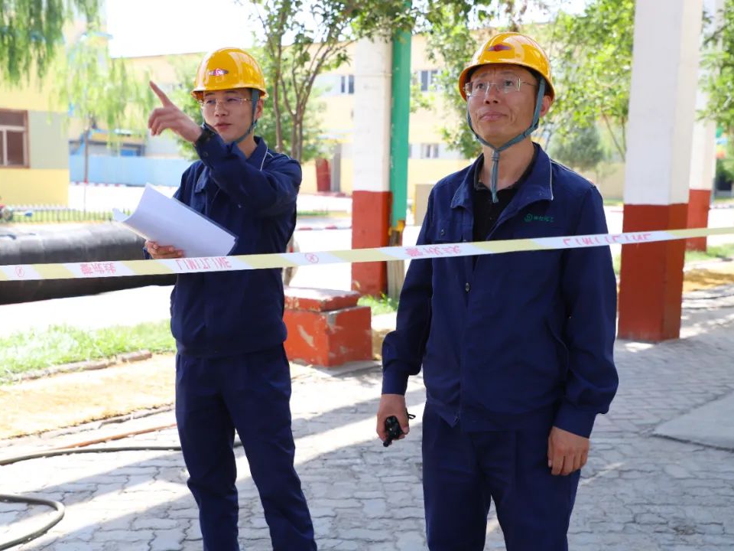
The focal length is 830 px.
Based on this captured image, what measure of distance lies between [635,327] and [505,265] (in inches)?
278

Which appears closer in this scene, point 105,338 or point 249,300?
point 249,300

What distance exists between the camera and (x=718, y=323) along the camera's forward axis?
10.4 m

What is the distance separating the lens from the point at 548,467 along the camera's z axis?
2414 millimetres

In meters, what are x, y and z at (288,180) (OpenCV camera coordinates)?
(-0.30, -0.36, 3.15)

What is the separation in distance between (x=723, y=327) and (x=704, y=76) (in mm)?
7687

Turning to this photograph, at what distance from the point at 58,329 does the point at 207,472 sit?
5886 mm

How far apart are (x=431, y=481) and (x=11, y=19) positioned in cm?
1881

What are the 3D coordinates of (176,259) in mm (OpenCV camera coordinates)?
(-701, -60, 3048)

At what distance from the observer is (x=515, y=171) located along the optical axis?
2.56m

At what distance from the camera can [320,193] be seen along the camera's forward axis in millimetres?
55452

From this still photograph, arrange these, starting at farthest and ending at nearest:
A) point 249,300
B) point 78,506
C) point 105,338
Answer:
point 105,338, point 78,506, point 249,300

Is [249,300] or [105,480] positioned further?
[105,480]

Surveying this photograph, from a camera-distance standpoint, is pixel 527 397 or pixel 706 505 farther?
pixel 706 505

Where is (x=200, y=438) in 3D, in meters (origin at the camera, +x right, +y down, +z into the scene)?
(-0.64, 0.63, 3.19)

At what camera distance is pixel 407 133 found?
1102 cm

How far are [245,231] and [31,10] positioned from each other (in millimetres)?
17297

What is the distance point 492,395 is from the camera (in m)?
2.40

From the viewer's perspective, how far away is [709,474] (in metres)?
4.94

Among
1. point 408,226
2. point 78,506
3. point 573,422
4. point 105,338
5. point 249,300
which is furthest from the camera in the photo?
point 408,226

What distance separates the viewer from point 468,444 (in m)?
2.47

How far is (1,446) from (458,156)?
4768 cm

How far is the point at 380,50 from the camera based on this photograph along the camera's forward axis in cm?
1061
